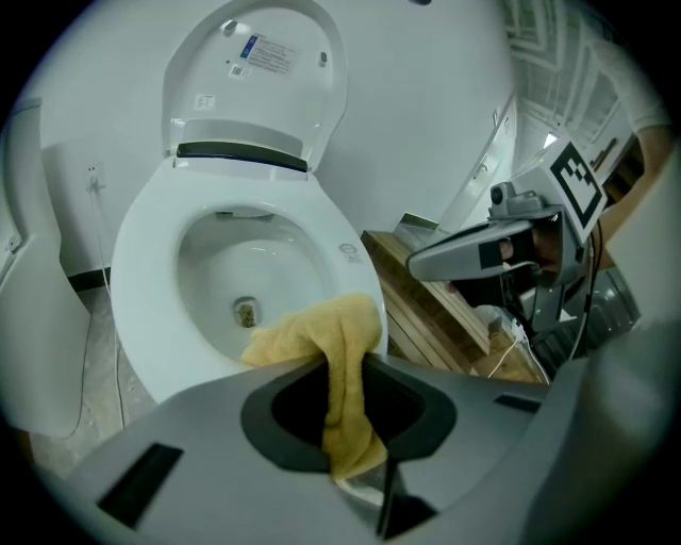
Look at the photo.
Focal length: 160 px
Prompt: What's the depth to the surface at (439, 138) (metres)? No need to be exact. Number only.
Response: 0.78

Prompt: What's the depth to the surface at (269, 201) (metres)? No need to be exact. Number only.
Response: 0.29

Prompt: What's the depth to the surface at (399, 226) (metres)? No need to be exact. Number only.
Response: 1.21

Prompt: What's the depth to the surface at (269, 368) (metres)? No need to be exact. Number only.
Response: 0.07

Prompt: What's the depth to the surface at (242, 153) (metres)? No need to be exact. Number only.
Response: 0.25

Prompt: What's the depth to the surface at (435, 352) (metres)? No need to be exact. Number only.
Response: 0.62

